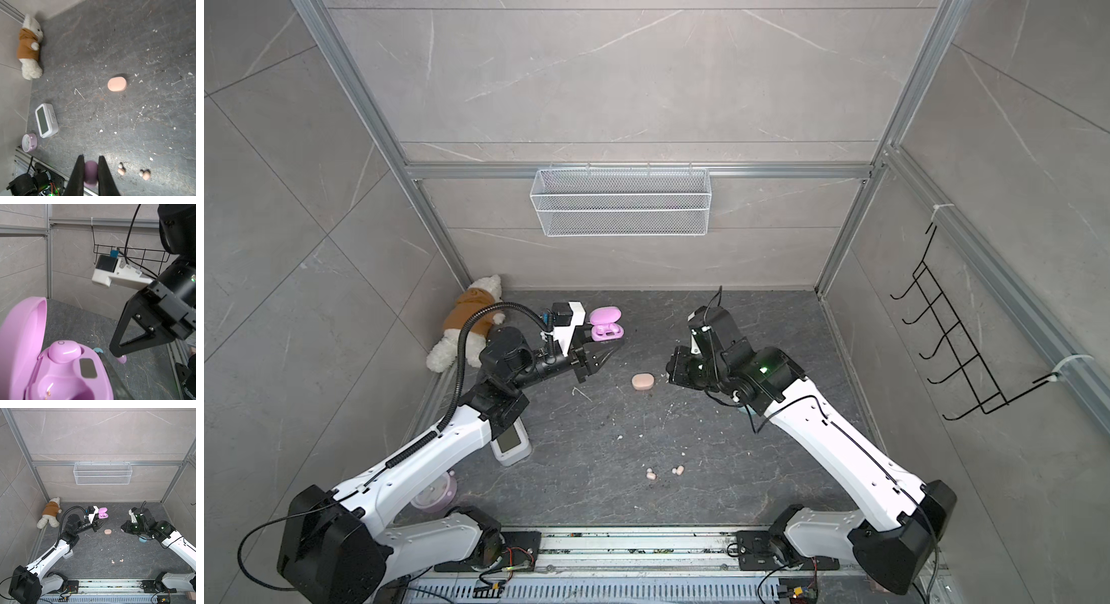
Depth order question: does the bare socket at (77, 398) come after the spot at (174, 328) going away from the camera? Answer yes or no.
No.
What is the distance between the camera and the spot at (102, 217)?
62.1 centimetres.
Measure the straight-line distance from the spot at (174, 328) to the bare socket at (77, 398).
14.3 centimetres.
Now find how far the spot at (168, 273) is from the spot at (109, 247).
52.4 centimetres.
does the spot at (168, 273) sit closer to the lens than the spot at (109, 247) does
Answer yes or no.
Yes.
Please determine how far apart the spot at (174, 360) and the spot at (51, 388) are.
66.1 centimetres.
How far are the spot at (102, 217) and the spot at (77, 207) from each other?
14.9 centimetres.
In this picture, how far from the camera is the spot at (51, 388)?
6.1 centimetres.
